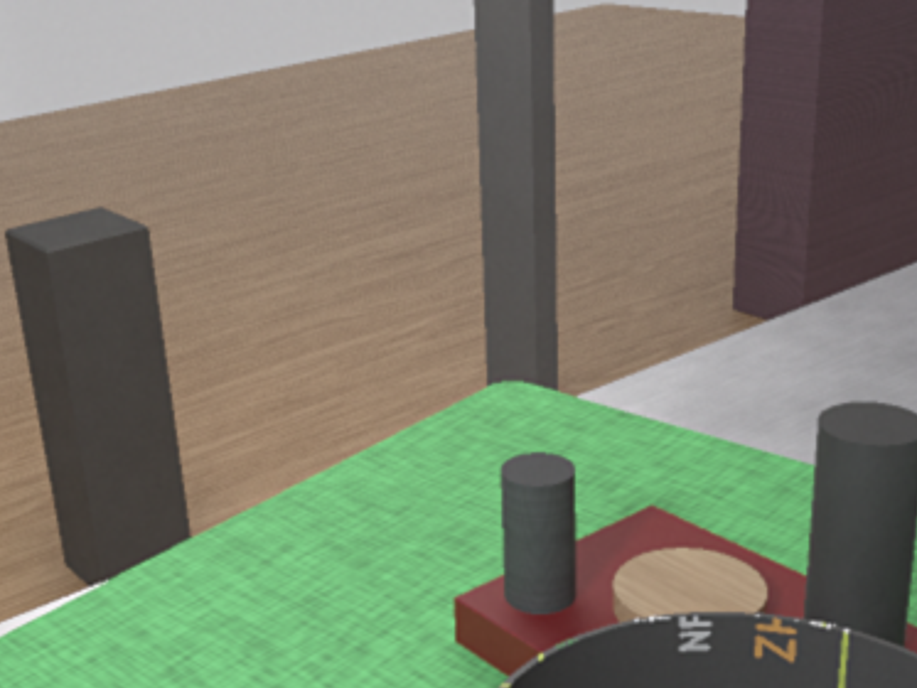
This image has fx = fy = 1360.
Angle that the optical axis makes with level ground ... 22 deg
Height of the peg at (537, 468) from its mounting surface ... 44 millimetres
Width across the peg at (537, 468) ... 22 millimetres
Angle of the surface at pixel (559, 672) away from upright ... 1 deg
